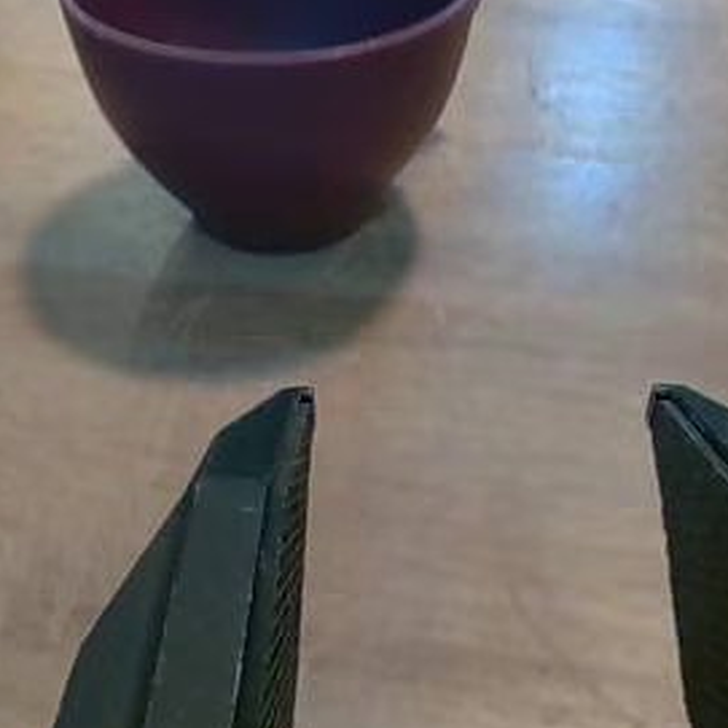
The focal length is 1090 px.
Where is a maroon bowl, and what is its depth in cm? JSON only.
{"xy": [248, 79], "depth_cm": 22.4}
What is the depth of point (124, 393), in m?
0.242
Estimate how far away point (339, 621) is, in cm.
19.5
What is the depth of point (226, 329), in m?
0.260
